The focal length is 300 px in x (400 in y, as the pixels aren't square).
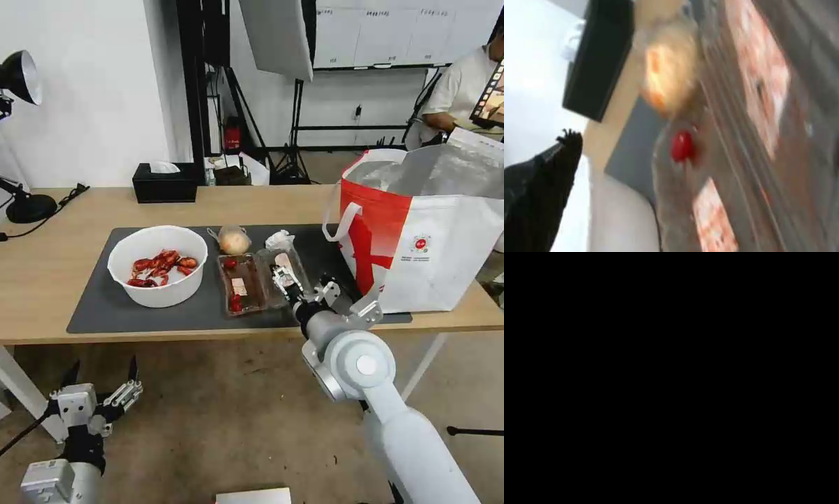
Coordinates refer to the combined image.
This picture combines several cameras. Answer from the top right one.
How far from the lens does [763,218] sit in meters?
0.216

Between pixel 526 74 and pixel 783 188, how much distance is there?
74.7 cm

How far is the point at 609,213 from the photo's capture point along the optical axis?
0.974 ft

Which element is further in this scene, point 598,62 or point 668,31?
point 598,62

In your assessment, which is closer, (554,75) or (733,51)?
(733,51)

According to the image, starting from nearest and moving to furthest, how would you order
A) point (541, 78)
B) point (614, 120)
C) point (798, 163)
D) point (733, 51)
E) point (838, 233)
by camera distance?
point (838, 233), point (798, 163), point (733, 51), point (614, 120), point (541, 78)

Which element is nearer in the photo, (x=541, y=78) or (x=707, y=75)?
(x=707, y=75)

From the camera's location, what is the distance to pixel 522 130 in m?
0.883

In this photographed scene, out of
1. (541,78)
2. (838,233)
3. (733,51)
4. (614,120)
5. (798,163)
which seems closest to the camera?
(838,233)

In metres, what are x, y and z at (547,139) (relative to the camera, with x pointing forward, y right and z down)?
(0.911, -0.371, 0.031)

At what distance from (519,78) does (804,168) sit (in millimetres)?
777

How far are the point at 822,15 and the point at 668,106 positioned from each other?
0.179 metres

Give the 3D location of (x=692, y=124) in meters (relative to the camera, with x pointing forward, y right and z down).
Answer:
(0.332, 0.023, -0.001)

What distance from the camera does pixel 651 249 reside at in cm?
31.7

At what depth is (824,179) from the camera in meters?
0.179

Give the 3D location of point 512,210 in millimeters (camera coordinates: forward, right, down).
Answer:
(83, -44, 17)

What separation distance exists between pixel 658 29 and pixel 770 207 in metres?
0.199

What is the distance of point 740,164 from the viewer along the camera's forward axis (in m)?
0.250

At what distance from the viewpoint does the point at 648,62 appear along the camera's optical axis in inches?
13.23

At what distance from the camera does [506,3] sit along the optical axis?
68.9cm

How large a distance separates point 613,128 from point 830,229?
1.702 ft

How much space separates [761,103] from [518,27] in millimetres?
667

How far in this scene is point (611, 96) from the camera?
72.2cm
